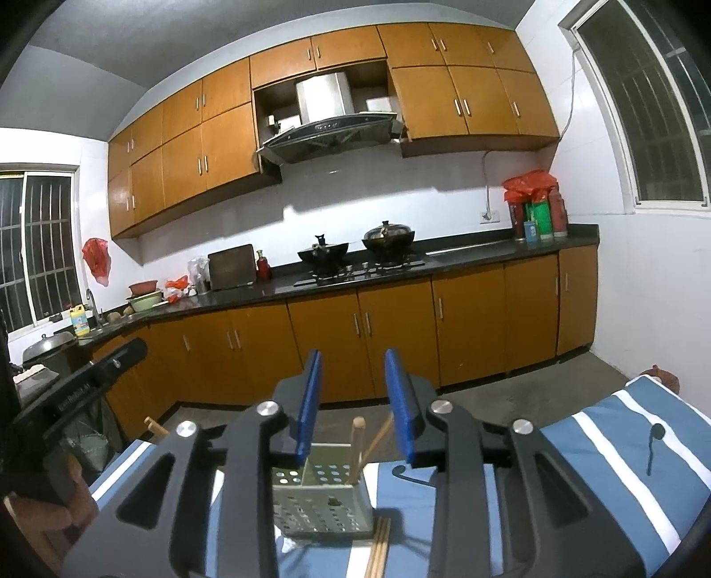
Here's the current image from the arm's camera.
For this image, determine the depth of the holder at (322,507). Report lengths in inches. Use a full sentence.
Looking through the camera, the holder at (322,507) is about 8.7 in away.

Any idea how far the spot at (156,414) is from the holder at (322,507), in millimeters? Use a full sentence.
The distance separating the spot at (156,414) and the holder at (322,507) is roughly 1936 mm.

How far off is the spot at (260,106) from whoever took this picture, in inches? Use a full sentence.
From the viewpoint of this photo, the spot at (260,106) is 59.1 in away.

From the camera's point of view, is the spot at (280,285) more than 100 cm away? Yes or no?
Yes

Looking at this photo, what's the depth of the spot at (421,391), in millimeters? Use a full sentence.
The estimated depth of the spot at (421,391) from the camera is 92 mm.

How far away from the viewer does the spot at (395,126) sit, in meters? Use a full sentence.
The spot at (395,126) is at a depth of 1.438 m.

